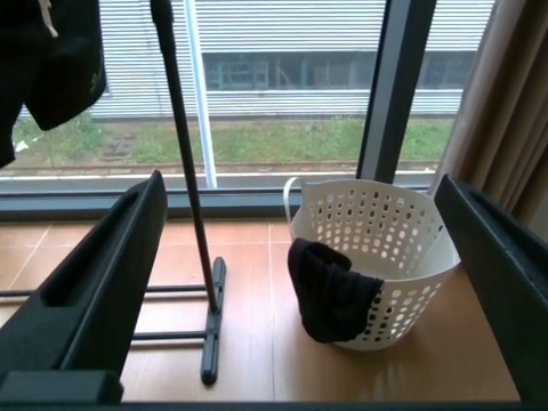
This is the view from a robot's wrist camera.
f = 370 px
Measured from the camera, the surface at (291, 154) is 139 cm away.
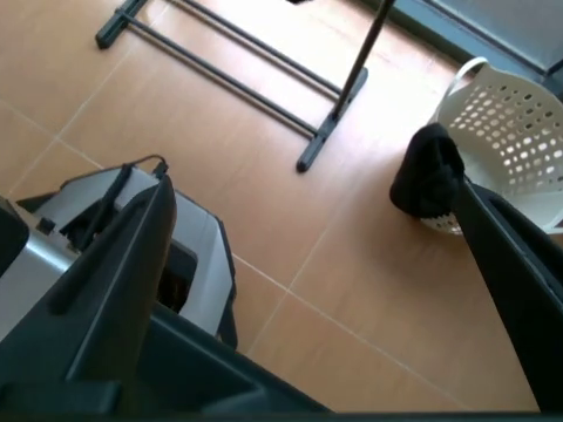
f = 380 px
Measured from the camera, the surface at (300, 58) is 121 cm away.
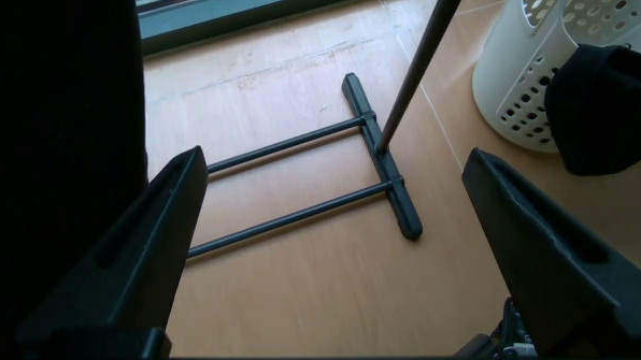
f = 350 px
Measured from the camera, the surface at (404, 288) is 68 cm away.
